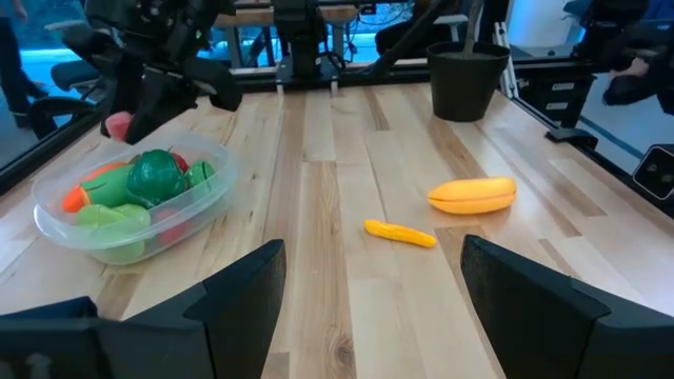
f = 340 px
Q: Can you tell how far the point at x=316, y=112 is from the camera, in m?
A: 0.590m
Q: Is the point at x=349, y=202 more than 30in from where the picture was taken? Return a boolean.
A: false
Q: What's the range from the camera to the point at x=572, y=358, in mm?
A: 62mm
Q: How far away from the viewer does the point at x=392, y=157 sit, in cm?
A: 44.9cm
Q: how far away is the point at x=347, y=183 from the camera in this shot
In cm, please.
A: 40.0cm
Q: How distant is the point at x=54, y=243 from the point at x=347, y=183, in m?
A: 0.302m
